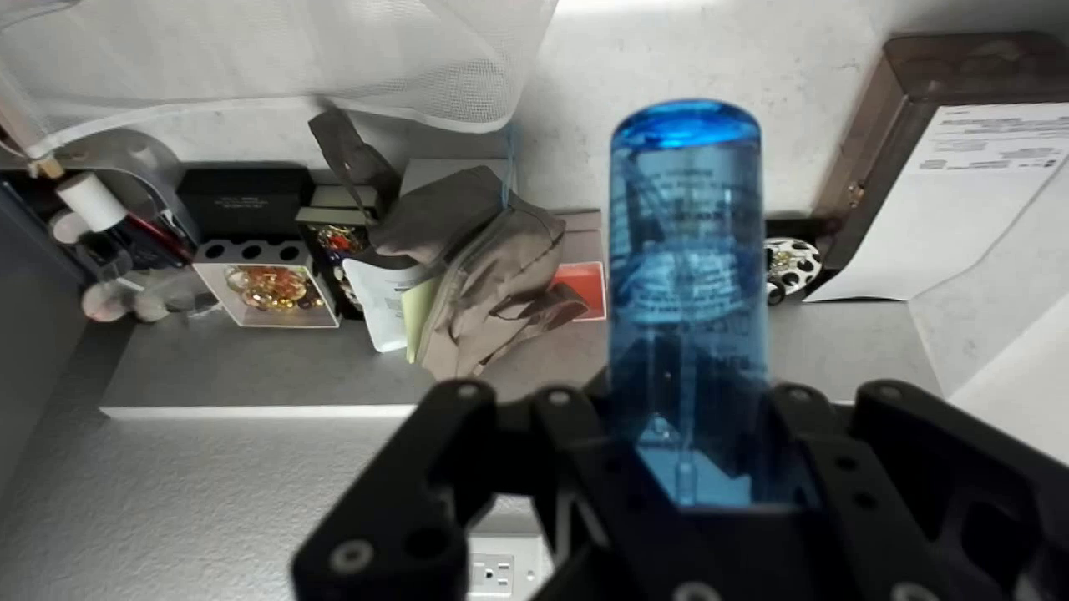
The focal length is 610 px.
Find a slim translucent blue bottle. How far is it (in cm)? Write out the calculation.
Pixel: (687, 225)
Edge pixels: (609, 313), (766, 298)
Size in the image = sqrt((766 - 609)^2 + (313 - 298)^2) = 158 px
Actual size ≈ 3.4 cm
Depth = focal length * actual size / size in the image = 610 * 3.4 / 158 = 13.1 cm
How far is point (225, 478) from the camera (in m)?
0.584
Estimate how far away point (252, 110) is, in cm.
50.1
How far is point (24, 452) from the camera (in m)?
0.597
